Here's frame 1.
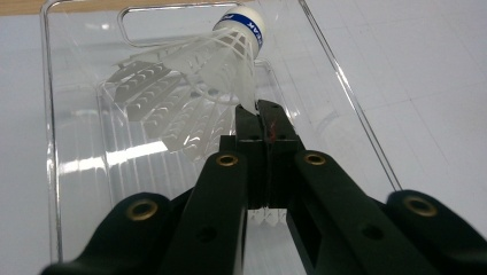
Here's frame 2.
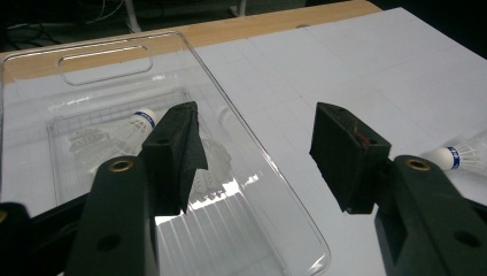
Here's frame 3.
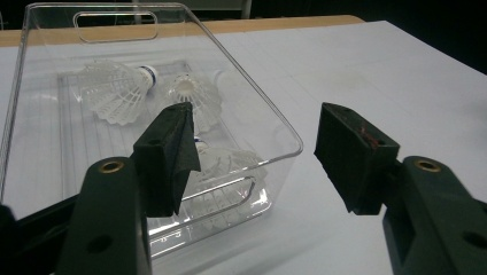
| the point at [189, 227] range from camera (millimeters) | 158 |
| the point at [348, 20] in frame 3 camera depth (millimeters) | 661 |
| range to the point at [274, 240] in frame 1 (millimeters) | 180 |
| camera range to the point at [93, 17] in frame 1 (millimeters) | 222 |
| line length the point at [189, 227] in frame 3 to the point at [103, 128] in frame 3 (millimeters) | 150 |
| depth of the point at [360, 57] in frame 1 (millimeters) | 265 |
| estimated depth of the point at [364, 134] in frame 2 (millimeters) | 85 |
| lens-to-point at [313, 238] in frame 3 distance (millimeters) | 196 |
